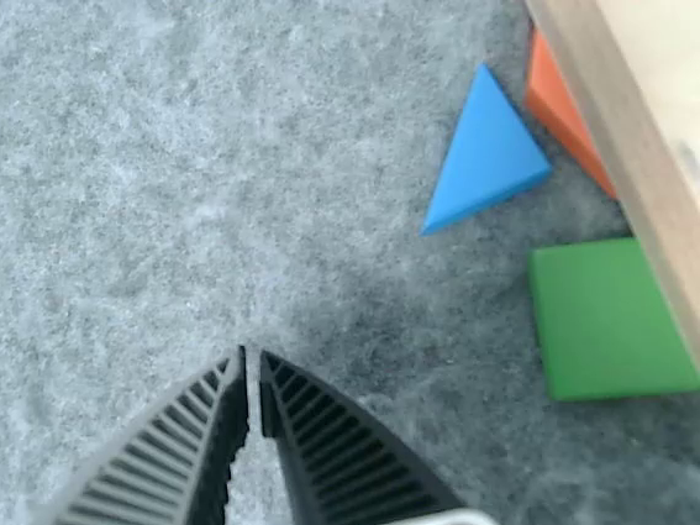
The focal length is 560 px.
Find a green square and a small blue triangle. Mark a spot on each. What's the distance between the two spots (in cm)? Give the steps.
Green square: pixel (608, 334), depth ≈ 11.0 cm
Small blue triangle: pixel (495, 161), depth ≈ 12.8 cm
Gap in the image plane ≈ 4.1 cm
Depth gap = 12.8 − 11.0 = 1.8 cm
Total distance = √(gap in the image plane² + depth gap²) = √(4.1² + 1.8²) = 4.5 cm
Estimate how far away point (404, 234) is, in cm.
13.8
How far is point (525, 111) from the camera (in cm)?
13.4
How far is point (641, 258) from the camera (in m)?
0.111
